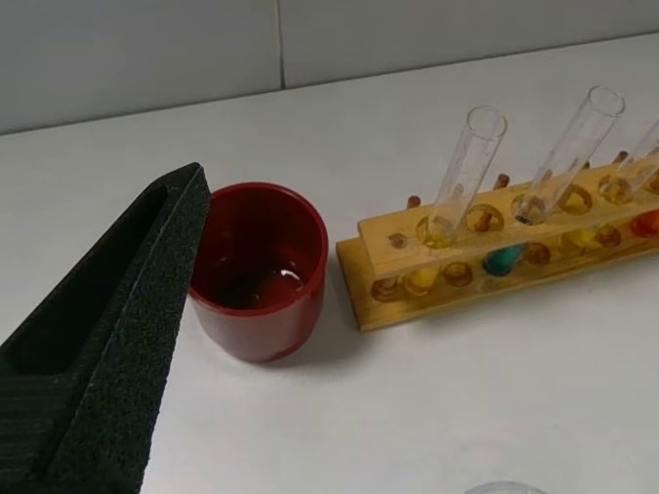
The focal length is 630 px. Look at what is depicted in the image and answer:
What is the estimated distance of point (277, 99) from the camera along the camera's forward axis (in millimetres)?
515

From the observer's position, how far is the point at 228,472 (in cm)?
37.9

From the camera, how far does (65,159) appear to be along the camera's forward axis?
48.7 cm

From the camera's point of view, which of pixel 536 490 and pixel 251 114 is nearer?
pixel 536 490

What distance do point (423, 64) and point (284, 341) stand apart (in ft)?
0.928

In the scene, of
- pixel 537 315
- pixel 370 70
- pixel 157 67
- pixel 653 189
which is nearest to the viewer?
pixel 653 189

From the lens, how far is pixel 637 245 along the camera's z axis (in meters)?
0.435

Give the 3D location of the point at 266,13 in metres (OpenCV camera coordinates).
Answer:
(-0.045, -0.168, 0.450)

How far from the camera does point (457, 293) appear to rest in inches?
16.38

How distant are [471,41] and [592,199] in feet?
0.708

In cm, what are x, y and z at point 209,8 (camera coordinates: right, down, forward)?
(-8.2, -16.5, 43.6)

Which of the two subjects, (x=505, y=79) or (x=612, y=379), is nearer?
(x=612, y=379)

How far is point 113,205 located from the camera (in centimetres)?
46.8

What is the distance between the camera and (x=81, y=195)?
0.472 m

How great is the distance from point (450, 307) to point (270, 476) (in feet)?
0.497

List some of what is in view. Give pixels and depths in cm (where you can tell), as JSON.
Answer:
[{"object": "rack", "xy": [406, 232], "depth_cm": 35.3}, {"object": "blue tube", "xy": [506, 258]}]

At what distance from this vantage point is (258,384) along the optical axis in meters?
0.403

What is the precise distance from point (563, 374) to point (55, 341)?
37.6cm
